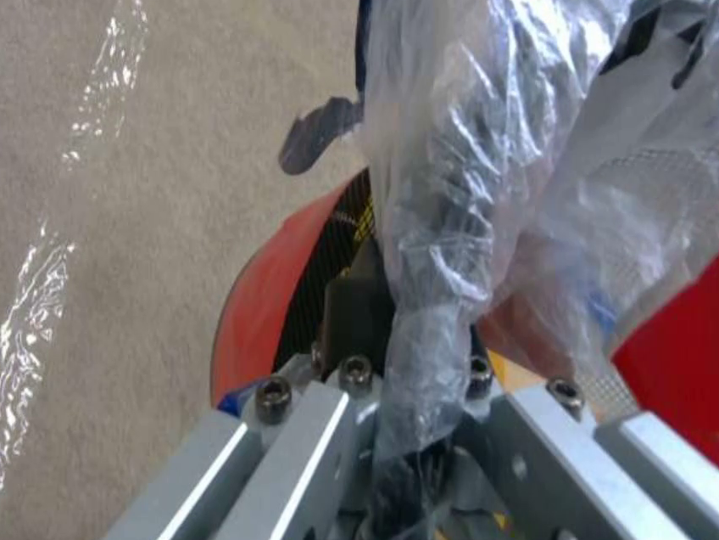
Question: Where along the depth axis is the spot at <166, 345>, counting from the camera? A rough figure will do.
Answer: 18 inches

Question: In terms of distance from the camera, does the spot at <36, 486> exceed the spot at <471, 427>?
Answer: Yes

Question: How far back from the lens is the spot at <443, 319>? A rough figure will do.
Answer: 4 inches

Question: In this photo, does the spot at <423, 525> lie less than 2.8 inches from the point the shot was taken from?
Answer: No

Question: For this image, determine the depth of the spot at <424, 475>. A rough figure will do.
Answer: 4 inches

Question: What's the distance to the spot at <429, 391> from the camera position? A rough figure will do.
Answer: 4 inches

